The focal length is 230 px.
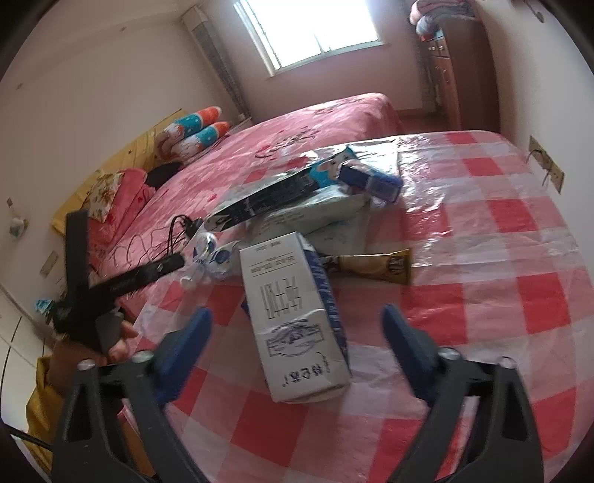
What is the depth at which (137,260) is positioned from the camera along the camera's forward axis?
0.77 metres

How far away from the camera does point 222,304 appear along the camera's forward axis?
25.8cm

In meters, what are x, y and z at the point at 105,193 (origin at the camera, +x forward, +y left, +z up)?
(1.161, 1.380, 0.370)

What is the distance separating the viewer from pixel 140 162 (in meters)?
1.76

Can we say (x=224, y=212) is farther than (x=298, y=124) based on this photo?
No

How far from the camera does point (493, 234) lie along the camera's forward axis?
0.556 ft

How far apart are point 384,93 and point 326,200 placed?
8.291 feet

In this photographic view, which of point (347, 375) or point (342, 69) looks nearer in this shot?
point (347, 375)

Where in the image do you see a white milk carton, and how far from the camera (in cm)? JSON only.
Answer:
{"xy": [286, 297], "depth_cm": 16.3}

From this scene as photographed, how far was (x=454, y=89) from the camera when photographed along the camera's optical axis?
0.94 meters

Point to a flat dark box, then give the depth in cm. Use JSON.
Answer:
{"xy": [270, 196], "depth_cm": 25.6}

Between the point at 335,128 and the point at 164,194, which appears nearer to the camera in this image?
the point at 335,128

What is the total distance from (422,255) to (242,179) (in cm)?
46.3

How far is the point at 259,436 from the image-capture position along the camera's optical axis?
133 millimetres

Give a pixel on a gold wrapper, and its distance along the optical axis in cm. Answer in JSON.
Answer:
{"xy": [375, 266], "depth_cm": 18.8}

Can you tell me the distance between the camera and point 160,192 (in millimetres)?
1516

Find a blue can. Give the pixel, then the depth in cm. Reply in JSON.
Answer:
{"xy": [371, 182], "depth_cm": 23.5}

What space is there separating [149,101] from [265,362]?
286.2 centimetres

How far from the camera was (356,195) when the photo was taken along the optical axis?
0.724 feet

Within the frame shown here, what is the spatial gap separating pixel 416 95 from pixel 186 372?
2.73m

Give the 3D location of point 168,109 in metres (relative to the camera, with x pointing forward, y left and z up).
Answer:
(1.987, 1.516, 1.581)
